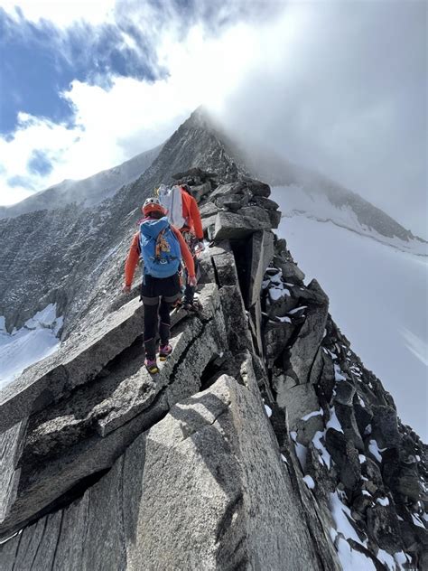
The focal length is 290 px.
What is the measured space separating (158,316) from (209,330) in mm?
1418

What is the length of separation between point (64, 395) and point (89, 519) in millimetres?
1672

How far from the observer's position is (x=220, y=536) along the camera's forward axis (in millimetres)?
2777

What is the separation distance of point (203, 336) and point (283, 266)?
320 inches

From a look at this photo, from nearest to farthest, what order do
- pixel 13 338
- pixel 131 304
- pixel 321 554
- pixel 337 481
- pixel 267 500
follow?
pixel 267 500 < pixel 321 554 < pixel 131 304 < pixel 337 481 < pixel 13 338

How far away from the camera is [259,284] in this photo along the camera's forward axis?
416 inches

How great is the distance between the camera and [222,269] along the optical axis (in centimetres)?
843

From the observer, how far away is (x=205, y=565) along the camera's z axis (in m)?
2.67

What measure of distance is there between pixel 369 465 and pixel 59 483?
10.8m

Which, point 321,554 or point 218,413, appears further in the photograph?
point 321,554

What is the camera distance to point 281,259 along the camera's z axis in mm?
13508

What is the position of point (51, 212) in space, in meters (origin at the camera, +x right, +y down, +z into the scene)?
(-36.60, -16.32, 65.94)

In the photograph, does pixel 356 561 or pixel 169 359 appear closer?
pixel 169 359

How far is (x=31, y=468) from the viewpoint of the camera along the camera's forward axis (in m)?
3.81

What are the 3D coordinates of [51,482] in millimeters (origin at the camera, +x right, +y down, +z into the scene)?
(-2068, 2505, 3746)

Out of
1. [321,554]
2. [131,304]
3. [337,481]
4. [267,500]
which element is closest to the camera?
[267,500]

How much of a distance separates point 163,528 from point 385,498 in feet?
34.3

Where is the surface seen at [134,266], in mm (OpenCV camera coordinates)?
(-1387, -321, 5098)

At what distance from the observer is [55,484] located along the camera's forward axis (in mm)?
3828

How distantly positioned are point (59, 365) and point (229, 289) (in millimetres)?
4314

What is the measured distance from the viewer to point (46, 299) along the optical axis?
135 ft

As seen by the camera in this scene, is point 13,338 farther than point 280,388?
Yes

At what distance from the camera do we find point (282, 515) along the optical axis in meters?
3.83
